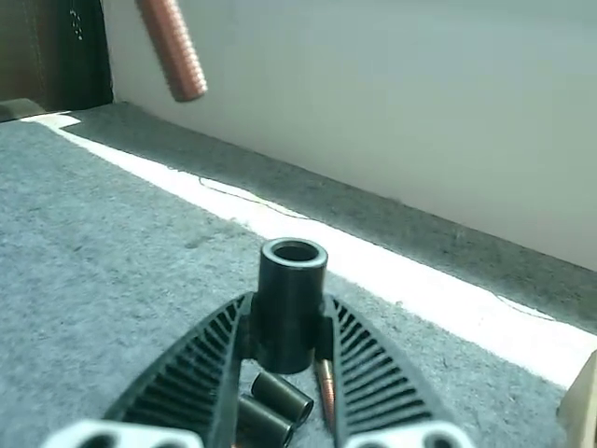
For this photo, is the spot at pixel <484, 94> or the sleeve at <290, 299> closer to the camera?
sleeve at <290, 299>

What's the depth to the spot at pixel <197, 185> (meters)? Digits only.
0.49

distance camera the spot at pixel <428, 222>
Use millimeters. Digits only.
473

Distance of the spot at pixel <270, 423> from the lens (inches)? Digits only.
9

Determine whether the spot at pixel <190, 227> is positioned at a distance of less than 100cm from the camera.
Yes

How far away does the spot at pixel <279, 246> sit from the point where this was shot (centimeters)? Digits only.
12

